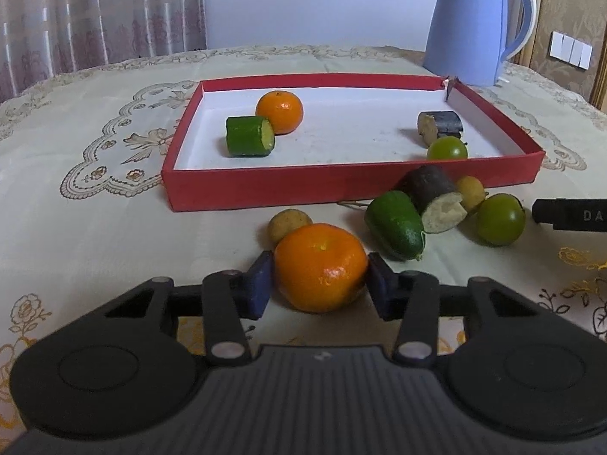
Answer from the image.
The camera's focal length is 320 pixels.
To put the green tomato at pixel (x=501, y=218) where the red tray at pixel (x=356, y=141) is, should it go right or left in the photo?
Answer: Left.
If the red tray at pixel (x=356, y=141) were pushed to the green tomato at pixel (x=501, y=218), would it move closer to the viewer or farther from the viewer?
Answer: Closer.
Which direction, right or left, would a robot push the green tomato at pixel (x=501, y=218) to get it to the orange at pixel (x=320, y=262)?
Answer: Left.
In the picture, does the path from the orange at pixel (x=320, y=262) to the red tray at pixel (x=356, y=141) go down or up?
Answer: Up.
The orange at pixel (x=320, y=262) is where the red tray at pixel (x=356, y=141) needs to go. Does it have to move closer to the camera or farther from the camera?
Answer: Closer.
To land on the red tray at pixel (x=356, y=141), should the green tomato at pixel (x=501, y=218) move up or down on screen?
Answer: Up.
